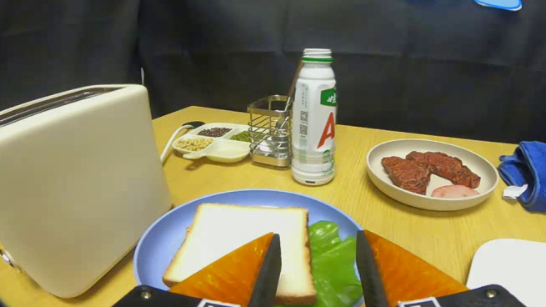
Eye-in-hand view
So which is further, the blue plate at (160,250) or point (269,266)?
The blue plate at (160,250).
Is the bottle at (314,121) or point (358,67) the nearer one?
The bottle at (314,121).
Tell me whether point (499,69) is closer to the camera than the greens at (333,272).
No.
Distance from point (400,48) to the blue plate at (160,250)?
26.0 inches.
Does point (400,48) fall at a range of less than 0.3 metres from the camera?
No.
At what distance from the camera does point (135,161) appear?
9.8 inches.
